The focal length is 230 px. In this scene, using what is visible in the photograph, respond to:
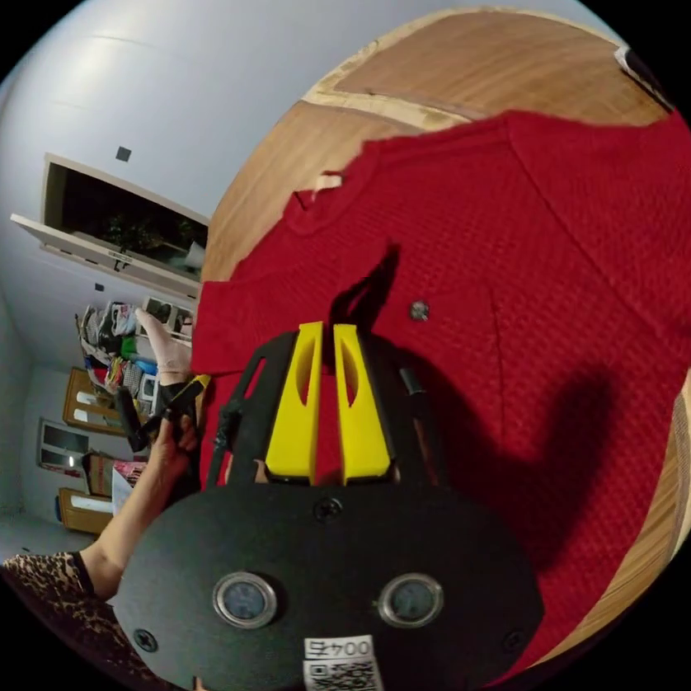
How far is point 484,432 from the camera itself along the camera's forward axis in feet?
0.41

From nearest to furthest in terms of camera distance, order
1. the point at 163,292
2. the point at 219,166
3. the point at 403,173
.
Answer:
the point at 403,173
the point at 219,166
the point at 163,292

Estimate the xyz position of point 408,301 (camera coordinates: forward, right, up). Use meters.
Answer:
(0.180, 0.051, 0.035)

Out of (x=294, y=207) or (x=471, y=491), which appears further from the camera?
(x=294, y=207)

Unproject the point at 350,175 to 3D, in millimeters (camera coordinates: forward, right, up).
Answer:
(263, 10, 233)

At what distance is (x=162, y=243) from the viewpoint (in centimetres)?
237.7

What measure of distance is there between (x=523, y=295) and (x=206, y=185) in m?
1.97

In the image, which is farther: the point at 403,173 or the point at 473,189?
the point at 403,173

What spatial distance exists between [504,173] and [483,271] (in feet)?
0.31

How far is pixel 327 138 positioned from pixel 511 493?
60.9 cm

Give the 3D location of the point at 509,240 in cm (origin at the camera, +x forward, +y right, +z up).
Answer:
(12.9, 11.8, 7.3)

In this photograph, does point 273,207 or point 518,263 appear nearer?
point 518,263

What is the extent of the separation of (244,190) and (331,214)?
0.72 metres

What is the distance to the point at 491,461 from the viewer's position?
116mm

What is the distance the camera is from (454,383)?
5.65 inches

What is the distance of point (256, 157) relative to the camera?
0.75 m

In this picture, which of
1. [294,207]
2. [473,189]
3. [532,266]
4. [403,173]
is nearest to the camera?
[532,266]

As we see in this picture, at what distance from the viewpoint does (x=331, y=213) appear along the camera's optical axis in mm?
272

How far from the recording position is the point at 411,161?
196mm

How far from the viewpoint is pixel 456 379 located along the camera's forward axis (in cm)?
14.3

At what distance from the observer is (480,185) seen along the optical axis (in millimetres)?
146

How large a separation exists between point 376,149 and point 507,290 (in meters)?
0.24

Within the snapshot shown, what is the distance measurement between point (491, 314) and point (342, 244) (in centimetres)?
17.8
